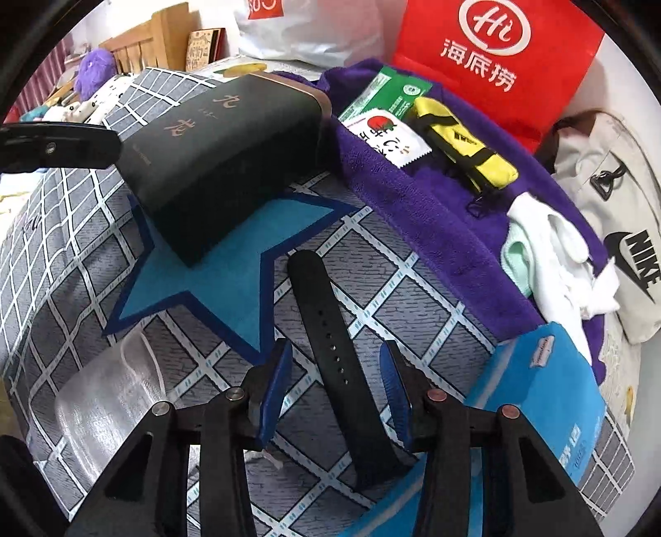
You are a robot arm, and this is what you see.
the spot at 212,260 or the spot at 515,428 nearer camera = The spot at 515,428
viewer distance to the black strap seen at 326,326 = 130 millimeters
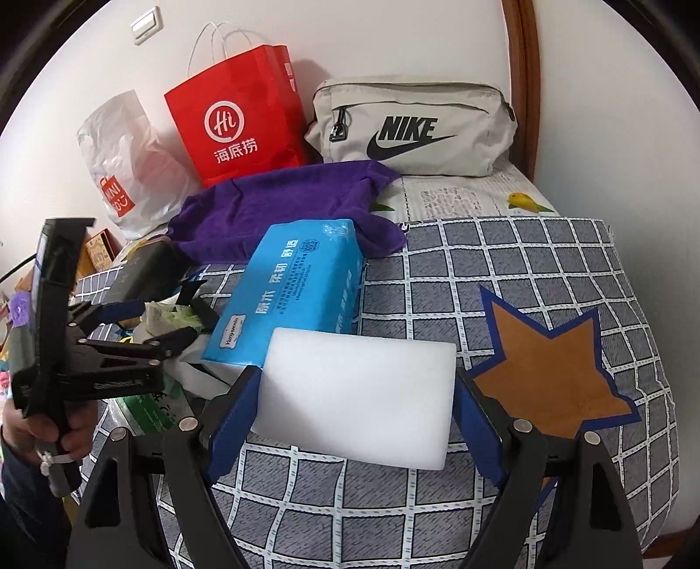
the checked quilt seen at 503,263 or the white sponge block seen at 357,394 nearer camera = The white sponge block
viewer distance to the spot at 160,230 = 466 millimeters
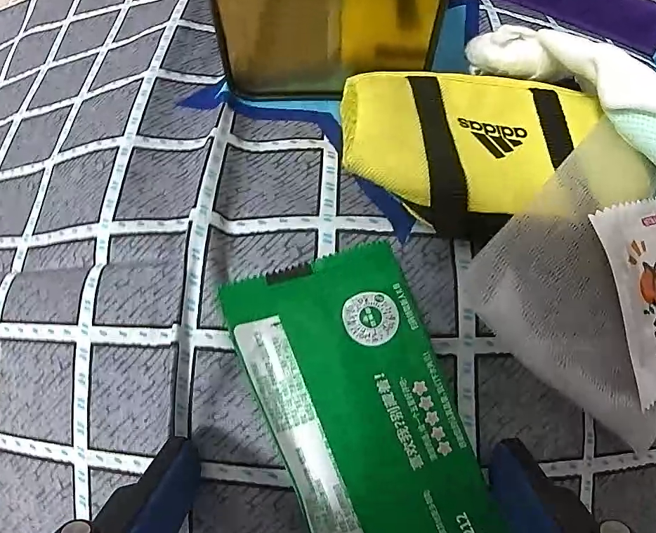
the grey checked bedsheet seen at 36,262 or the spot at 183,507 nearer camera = The spot at 183,507
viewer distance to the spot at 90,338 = 120 millimeters
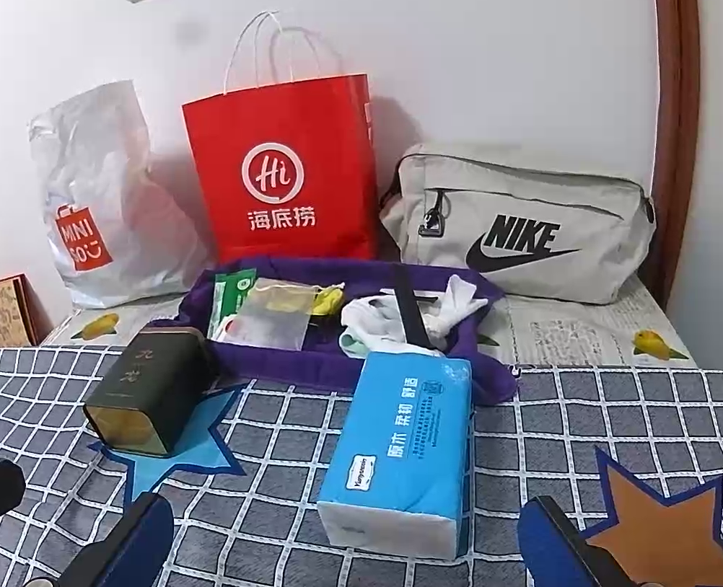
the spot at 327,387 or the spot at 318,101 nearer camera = The spot at 327,387
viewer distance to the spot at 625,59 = 547 millimeters
